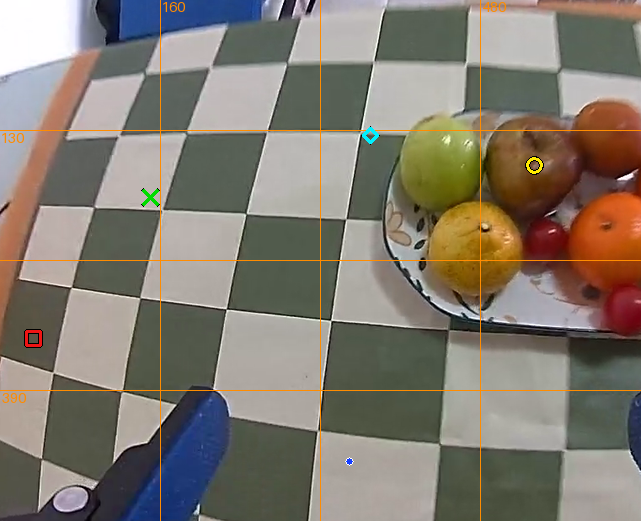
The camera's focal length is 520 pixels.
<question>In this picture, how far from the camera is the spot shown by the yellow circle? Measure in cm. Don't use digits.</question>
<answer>Twenty-nine centimetres.</answer>
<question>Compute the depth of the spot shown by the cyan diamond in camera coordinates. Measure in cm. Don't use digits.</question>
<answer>Forty centimetres.</answer>
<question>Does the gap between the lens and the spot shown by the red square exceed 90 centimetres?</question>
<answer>No.</answer>
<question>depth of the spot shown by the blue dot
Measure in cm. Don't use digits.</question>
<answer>Thirty-two centimetres.</answer>
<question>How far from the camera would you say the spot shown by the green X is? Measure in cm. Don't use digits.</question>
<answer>Forty-three centimetres.</answer>
